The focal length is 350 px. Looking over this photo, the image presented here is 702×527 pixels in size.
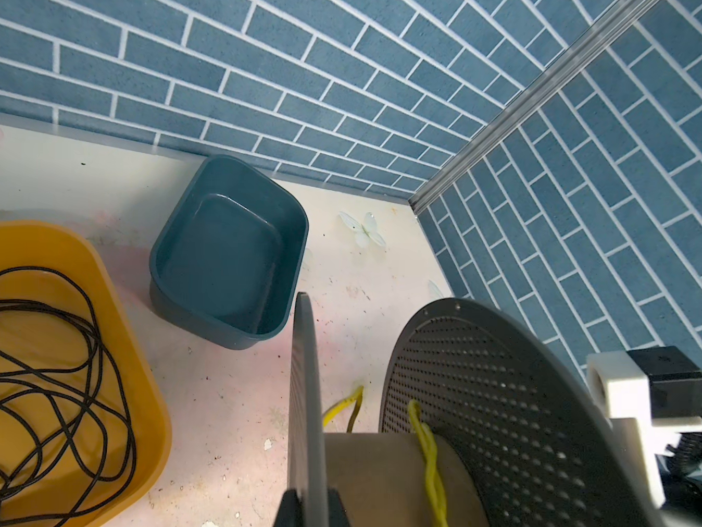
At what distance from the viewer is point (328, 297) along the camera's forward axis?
0.565 metres

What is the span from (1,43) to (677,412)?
653mm

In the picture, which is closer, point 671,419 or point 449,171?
point 671,419

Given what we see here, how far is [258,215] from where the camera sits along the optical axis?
0.545m

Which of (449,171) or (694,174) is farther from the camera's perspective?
(449,171)

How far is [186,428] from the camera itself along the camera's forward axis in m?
0.335

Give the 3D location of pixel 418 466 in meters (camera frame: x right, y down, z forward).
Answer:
(0.024, 0.069, 0.124)

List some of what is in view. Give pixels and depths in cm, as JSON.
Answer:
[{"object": "worktop", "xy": [221, 436], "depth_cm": 35.3}, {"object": "core", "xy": [374, 479], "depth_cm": 11.7}]

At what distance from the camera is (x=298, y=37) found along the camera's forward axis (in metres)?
0.490

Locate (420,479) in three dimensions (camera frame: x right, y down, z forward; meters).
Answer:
(0.024, 0.071, 0.120)

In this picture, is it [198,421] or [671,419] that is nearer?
[671,419]

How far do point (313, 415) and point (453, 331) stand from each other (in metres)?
0.081

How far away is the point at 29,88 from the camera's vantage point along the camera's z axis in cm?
39.5

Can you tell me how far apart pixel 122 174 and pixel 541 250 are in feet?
2.505

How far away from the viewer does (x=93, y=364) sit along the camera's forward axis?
30.8 centimetres

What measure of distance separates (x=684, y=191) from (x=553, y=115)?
0.247 meters

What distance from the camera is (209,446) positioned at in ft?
1.116

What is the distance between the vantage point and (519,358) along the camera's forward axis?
106 millimetres
